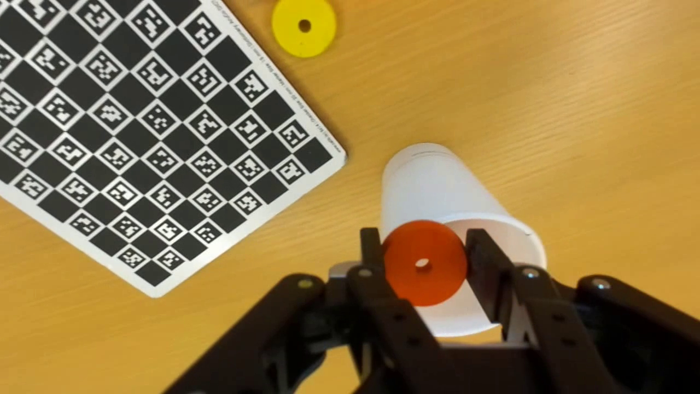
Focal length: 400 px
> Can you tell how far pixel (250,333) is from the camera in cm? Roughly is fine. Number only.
10
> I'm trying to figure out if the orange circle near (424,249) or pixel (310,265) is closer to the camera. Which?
orange circle near (424,249)
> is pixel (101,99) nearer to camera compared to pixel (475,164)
Yes.
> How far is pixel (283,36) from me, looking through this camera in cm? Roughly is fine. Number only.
23
